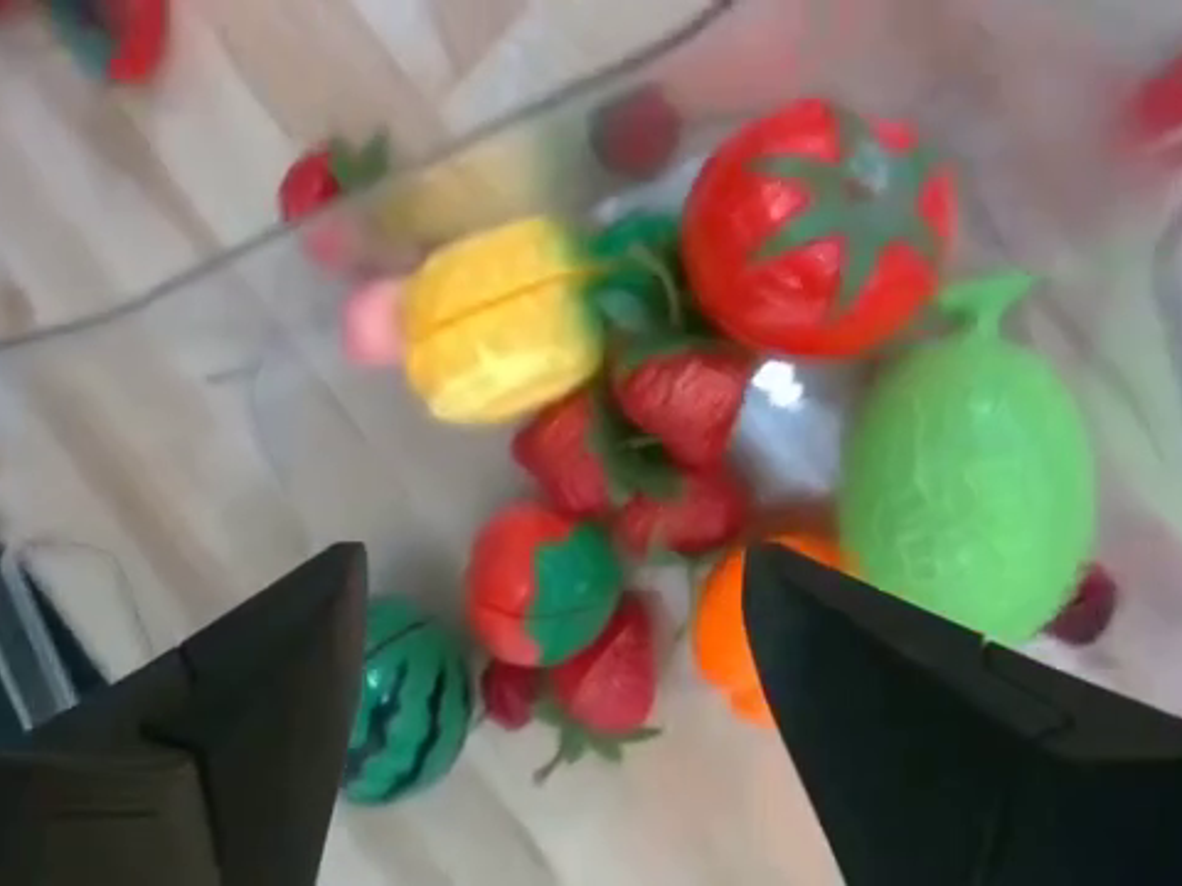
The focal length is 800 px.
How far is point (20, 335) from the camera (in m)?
0.33
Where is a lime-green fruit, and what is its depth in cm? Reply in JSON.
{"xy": [971, 481], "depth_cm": 16.1}
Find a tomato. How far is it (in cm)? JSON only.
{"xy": [813, 225], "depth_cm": 15.7}
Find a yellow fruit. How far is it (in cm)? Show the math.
Pixel: (498, 316)
Opposite edges: (404, 370), (600, 272)
Apparent size = sqrt((600 - 404)**2 + (370 - 272)**2) = 219 px
Physical size ~ 5.6 cm
Distance from the camera = focal length * physical size / apparent size = 800 * 5.6 / 219 = 20.5 cm
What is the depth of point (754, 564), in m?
0.10
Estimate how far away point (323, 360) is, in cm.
27.2
